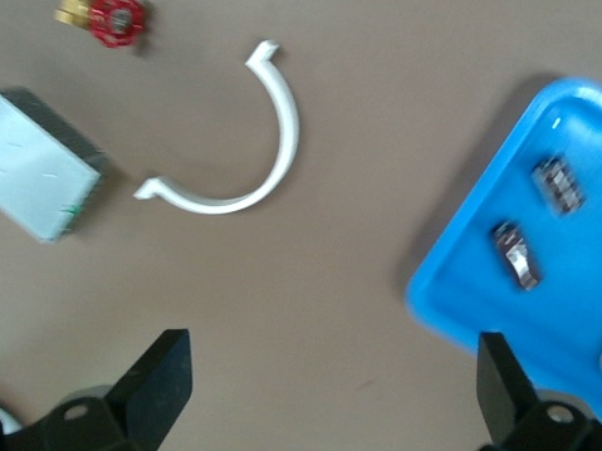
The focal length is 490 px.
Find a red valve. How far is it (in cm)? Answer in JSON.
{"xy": [116, 11], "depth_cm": 41.5}
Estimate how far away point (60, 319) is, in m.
0.540
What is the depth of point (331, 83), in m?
0.447
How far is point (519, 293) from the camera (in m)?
0.477
